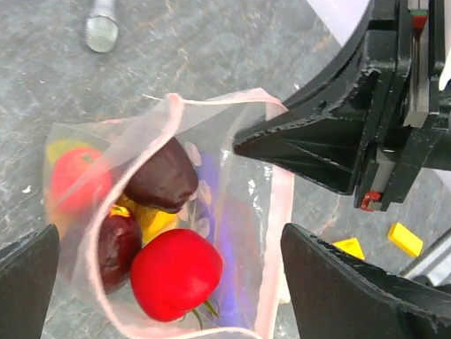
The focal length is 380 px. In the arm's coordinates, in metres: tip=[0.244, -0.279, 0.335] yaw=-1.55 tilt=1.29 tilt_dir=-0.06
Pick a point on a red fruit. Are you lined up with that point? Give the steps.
Red fruit: pixel (175, 271)
Going straight down, the gripper lands at: (99, 309)
Offset right in the image: about 0.042 m
Offset up in the image: about 0.012 m
Image right, in the arm's axes = (cos(yaw), sin(yaw)) = (cos(-1.55), sin(-1.55)) = (0.021, -1.000)
Image up, in the arm's axes = (-sin(yaw), cos(yaw)) = (1.000, 0.021)
Move = offset right * image right + offset up * image up = 0.042 * (0.021, -1.000) + 0.012 * (1.000, 0.021) = (0.013, -0.042) m
Target = tip + move = (0.244, -0.279) + (0.013, -0.042) = (0.257, -0.321) m
Distance to move = sqrt(0.013^2 + (-0.042)^2) = 0.044 m
Lined up (within 0.02 m)? 0.044 >= 0.02, so no
